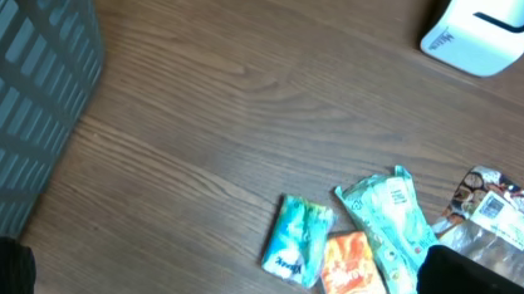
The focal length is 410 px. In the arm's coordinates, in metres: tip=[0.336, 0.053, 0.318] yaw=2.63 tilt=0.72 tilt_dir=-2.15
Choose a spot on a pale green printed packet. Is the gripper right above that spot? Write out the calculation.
Pale green printed packet: at (378, 200)
Spot straight below the gripper: (198, 236)
Offset right in the image ≈ 0.176 m
Offset up in the image ≈ 0.037 m
Image right, in the arm's axes = (cos(yaw), sin(yaw)) = (cos(2.63), sin(2.63)) = (-0.872, 0.490)
Image up, in the arm's axes = (-sin(yaw), cos(yaw)) = (-0.490, -0.872)
Move = offset right × image right + offset up × image up = 0.176 × (-0.872, 0.490) + 0.037 × (-0.490, -0.872) = (-0.172, 0.054) m
Target = tip + move = (0.336, 0.053) + (-0.172, 0.054) = (0.164, 0.107) m
Distance to move = √((-0.172)² + 0.054²) = 0.180 m
Lined up (within 0.02 m)? 0.180 ≥ 0.02, so no
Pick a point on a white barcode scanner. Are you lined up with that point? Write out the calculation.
White barcode scanner: at (479, 37)
Spot straight below the gripper: (198, 236)
Offset right in the image ≈ 0.277 m
Offset up in the image ≈ 0.199 m
Image right, in the arm's axes = (cos(yaw), sin(yaw)) = (cos(2.63), sin(2.63)) = (-0.872, 0.490)
Image up, in the arm's axes = (-sin(yaw), cos(yaw)) = (-0.490, -0.872)
Move = offset right × image right + offset up × image up = 0.277 × (-0.872, 0.490) + 0.199 × (-0.490, -0.872) = (-0.339, -0.038) m
Target = tip + move = (0.336, 0.053) + (-0.339, -0.038) = (-0.003, 0.015) m
Distance to move = √((-0.339)² + (-0.038)²) = 0.341 m
Lined up (within 0.02 m)? 0.341 ≥ 0.02, so no
